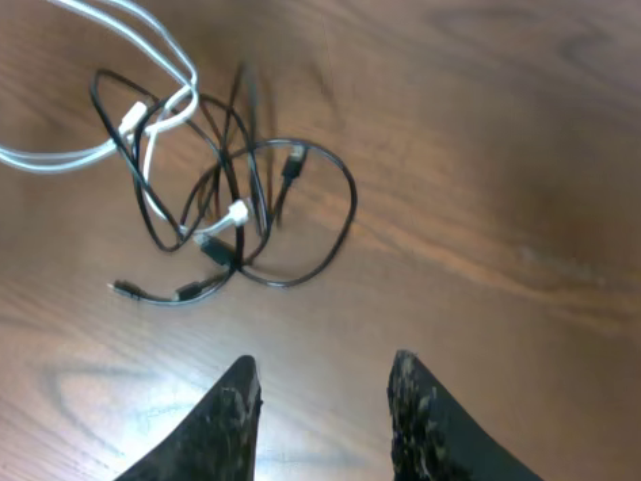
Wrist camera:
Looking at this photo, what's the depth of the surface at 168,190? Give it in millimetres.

About 425 millimetres.

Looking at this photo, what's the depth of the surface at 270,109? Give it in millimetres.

About 437 millimetres.

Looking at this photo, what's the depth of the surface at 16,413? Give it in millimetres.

About 393 millimetres.

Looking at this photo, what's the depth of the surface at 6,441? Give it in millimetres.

About 389 millimetres.

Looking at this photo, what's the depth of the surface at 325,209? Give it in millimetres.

About 418 millimetres.

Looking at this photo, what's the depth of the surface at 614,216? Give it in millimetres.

About 411 millimetres.

